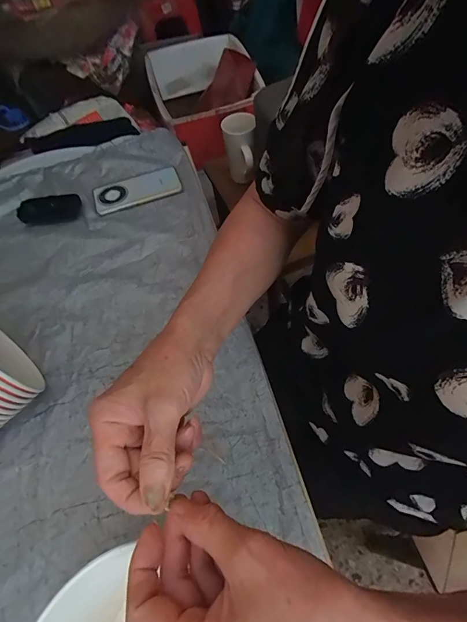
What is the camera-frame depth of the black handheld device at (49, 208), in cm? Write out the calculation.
Edge pixels: (16, 213), (81, 207)
Actual size across the line of sight ≈ 12.0 cm
Size in pixels = √((81 − 16)² + (213 − 207)²) = 65 px
Focal length ≈ 350 px
Distance = focal length × actual size ÷ size in pixels = 350 × 12.0 ÷ 65 = 64.6 cm
